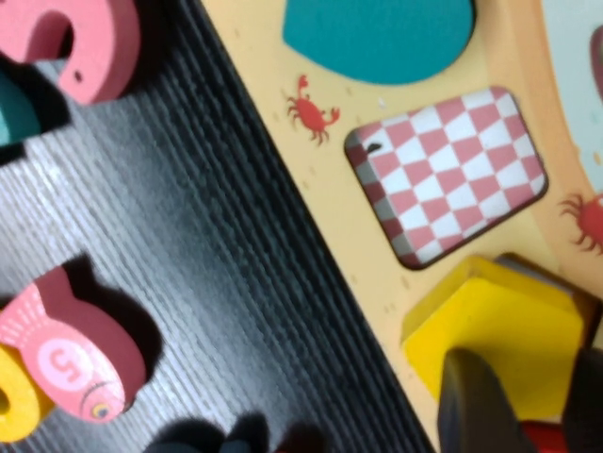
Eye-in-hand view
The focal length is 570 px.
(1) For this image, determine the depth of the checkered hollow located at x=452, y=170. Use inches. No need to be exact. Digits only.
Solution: 5
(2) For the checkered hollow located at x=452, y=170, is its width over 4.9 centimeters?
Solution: No
